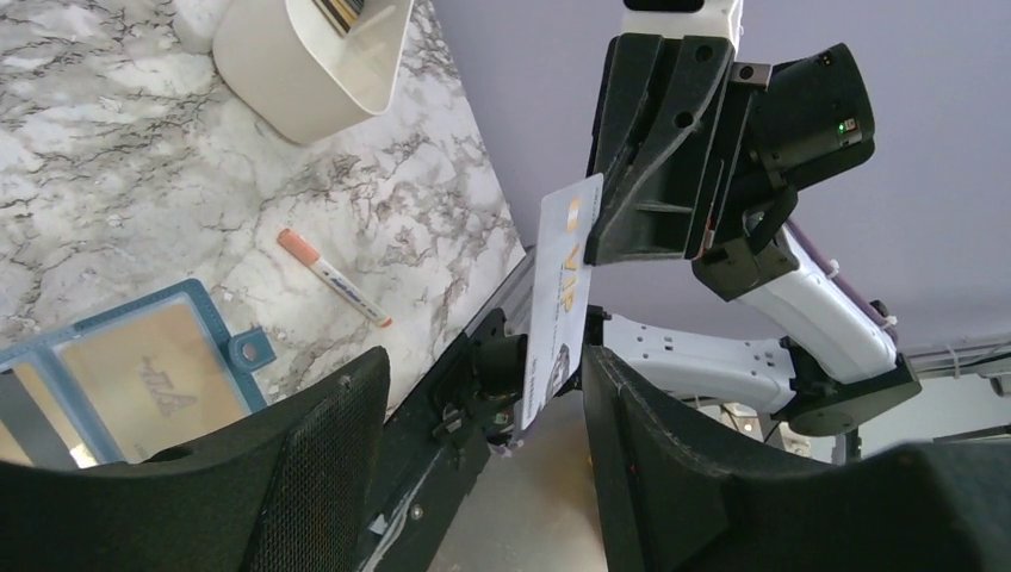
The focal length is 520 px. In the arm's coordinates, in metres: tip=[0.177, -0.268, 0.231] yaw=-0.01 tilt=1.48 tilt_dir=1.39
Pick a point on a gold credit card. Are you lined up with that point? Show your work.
Gold credit card: pixel (146, 366)
Going straight down, the gripper lands at: (89, 439)
Gap right in the picture ≈ 0.012 m
Gap up in the picture ≈ 0.039 m
Picture right, in the arm's axes = (cos(yaw), sin(yaw)) = (cos(-0.01), sin(-0.01)) = (1.000, -0.010)
Picture up, in the arm's axes = (-sin(yaw), cos(yaw)) = (0.010, 1.000)
Move = gap right · picture right + gap up · picture up = 0.012 · (1.000, -0.010) + 0.039 · (0.010, 1.000) = (0.012, 0.039) m
Goal = tip + move = (0.177, -0.268) + (0.012, 0.039) = (0.189, -0.229) m
Length of the move = √(0.012² + 0.039²) = 0.041 m
Lined up (within 0.02 m)? 0.041 ≥ 0.02, so no
